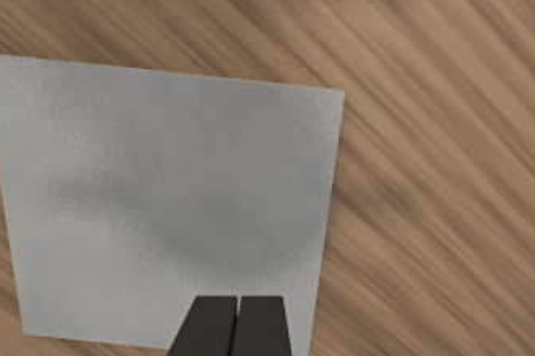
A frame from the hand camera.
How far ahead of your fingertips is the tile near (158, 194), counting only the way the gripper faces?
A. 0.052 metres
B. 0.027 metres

A

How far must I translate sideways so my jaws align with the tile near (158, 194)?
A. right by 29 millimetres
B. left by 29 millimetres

B

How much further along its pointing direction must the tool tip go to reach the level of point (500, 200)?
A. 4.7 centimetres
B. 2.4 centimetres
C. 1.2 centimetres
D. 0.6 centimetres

A

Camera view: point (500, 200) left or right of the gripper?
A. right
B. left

A

